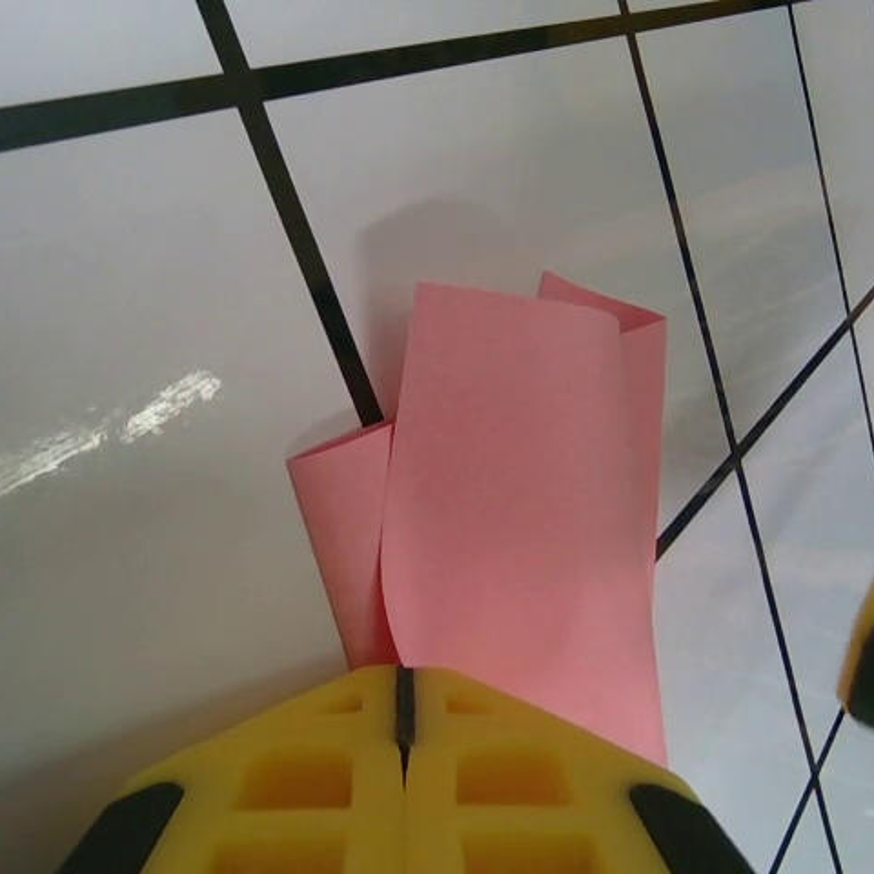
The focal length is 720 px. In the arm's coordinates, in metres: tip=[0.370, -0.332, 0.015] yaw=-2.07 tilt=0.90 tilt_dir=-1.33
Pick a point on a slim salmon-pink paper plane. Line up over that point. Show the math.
Slim salmon-pink paper plane: at (481, 527)
Going straight down, the gripper lands at: (378, 695)
Offset right in the picture ≈ 0.010 m
Offset up in the picture ≈ 0.023 m
Picture right, in the arm's axes = (cos(yaw), sin(yaw)) = (cos(-2.07), sin(-2.07)) = (-0.479, -0.878)
Picture up, in the arm's axes = (-sin(yaw), cos(yaw)) = (0.878, -0.479)
Move = offset right * picture right + offset up * picture up = 0.010 * (-0.479, -0.878) + 0.023 * (0.878, -0.479) = (0.015, -0.020) m
Goal = tip + move = (0.370, -0.332) + (0.015, -0.020) = (0.385, -0.352) m
Length of the move = sqrt(0.015^2 + (-0.020)^2) = 0.025 m
Lined up before moving (within 0.02 m)? 0.025 >= 0.02, so no
